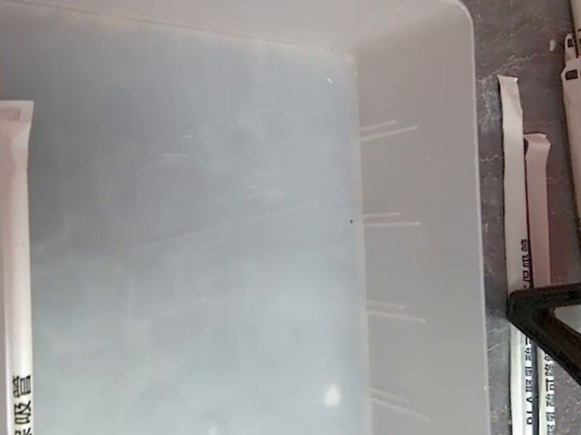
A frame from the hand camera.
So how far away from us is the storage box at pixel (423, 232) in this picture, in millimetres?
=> About 236 mm.
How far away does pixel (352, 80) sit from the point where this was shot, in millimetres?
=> About 262 mm.
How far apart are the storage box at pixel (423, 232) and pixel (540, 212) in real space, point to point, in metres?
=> About 0.145 m.
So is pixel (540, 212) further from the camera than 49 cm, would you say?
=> No.
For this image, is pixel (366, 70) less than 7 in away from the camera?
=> No.
